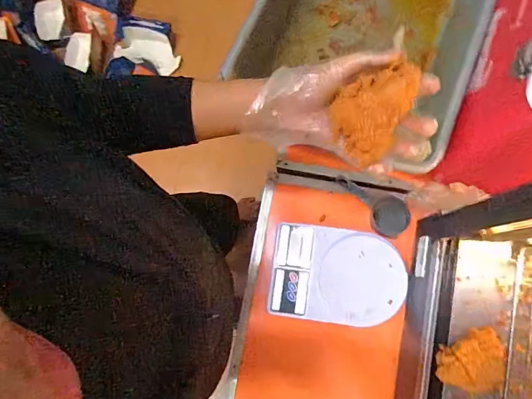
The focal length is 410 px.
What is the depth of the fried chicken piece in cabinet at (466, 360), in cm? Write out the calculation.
Opposite edges: (435, 360), (506, 360)
Actual size ≈ 8.8 cm
Size in pixels = 506 - 435 = 71 px
Distance = focal length * actual size / size in pixels = 410 * 8.8 / 71 = 50.8 cm
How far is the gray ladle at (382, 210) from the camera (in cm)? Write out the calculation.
Opposite edges: (343, 176), (393, 238)
Actual size ≈ 13.4 cm
Size in pixels = sqrt((393 - 343)^2 + (238 - 176)^2) = 80 px
Distance = focal length * actual size / size in pixels = 410 * 13.4 / 80 = 68.7 cm
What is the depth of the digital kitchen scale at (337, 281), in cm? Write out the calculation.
Opposite edges: (271, 266), (407, 286)
Actual size ≈ 22.4 cm
Size in pixels = sqrt((407 - 271)^2 + (286 - 266)^2) = 137 px
Distance = focal length * actual size / size in pixels = 410 * 22.4 / 137 = 67.0 cm
